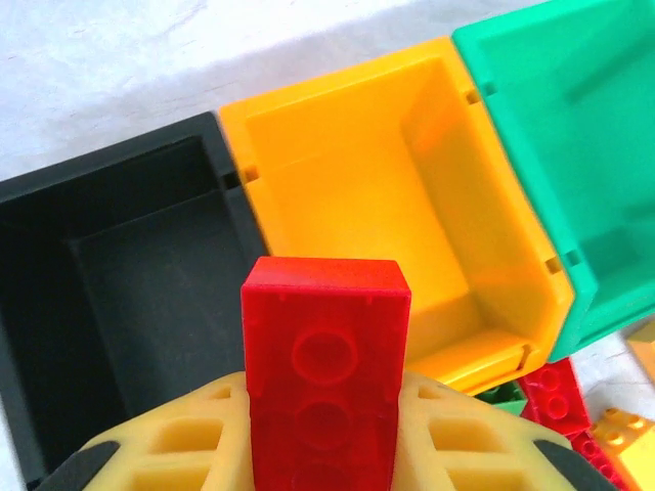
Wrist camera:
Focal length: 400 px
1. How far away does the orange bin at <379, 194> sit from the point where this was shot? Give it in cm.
25.8 cm from the camera.
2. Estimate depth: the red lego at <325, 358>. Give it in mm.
77 mm, roughly.
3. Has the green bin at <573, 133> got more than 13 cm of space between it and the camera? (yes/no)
yes
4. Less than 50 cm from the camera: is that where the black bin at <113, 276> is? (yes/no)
yes
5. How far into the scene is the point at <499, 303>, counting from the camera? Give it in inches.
Depth: 8.8 in.
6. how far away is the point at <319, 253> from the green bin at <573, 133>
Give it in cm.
Best guess: 19.7 cm.
